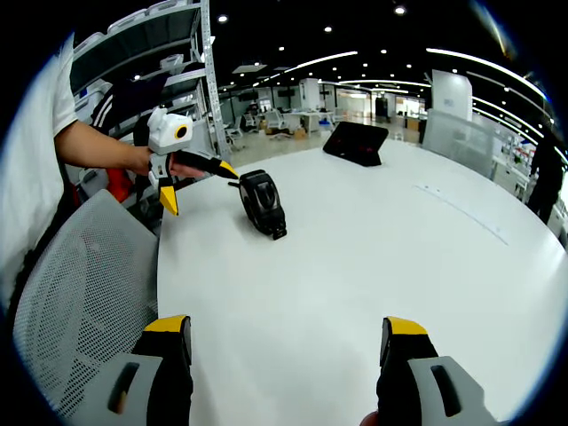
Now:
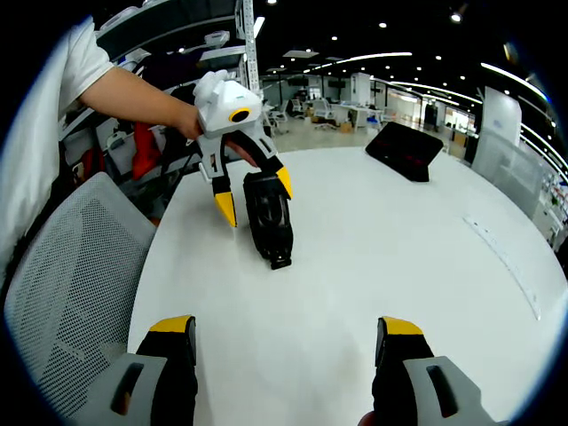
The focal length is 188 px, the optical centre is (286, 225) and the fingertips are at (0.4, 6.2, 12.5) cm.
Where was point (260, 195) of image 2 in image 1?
[258, 185]
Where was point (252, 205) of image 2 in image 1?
[252, 194]
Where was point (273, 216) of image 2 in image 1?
[270, 199]
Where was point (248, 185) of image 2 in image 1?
[246, 181]
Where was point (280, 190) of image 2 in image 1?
[270, 181]
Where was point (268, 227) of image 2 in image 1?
[265, 209]
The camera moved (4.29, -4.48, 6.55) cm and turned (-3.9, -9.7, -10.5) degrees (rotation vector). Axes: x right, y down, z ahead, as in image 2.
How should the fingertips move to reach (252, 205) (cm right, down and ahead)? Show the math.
In image 1: (252, 194)
Lens distortion: small
With the camera's turn undone = (252, 194) rotated by (3.9, 9.7, 10.5) degrees = (291, 178)
Shift in x = 291 - 252 = 39 px
Pixels from centre = 291 - 286 = 5 px
Depth = (focal length * move right - pixels from centre * move ahead) / shift = (188 * 4.29 - 5 * 6.55) / 39 = (806.52 - 32.75) / 39 = 773.77 / 39 = 19.8 cm
Right of the camera = (x - centre x) * depth / focal length = (252 - 286) * 19.8 / 188 = -3.6 cm
Down from the camera = (y - centre y) * depth / focal length = (205 - 225) * 19.8 / 188 = -2.1 cm
From the fingertips = (right, down, depth) - fingertips = (-3.6, -2.1, 19.8) - (0.4, 6.2, 12.5) = (-4.0, -8.3, 7.3) cm
If I closed now, would that point be between the fingertips? no
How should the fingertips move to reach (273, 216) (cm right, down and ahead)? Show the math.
In image 1: (270, 199)
Lens distortion: small
With the camera's turn undone = (270, 199) rotated by (3.9, 9.7, 10.5) degrees = (308, 186)
Shift in x = 308 - 273 = 35 px
Pixels from centre = 308 - 286 = 22 px
Depth = (focal length * move right - pixels from centre * move ahead) / shift = (188 * 4.29 - 22 * 6.55) / 35 = (806.52 - 144.1) / 35 = 662.42 / 35 = 18.9 cm
Right of the camera = (x - centre x) * depth / focal length = (273 - 286) * 18.9 / 188 = -1.3 cm
Down from the camera = (y - centre y) * depth / focal length = (216 - 225) * 18.9 / 188 = -0.9 cm
From the fingertips = (right, down, depth) - fingertips = (-1.3, -0.9, 18.9) - (0.4, 6.2, 12.5) = (-1.7, -7.1, 6.4) cm
If I closed now, would that point be between the fingertips? no
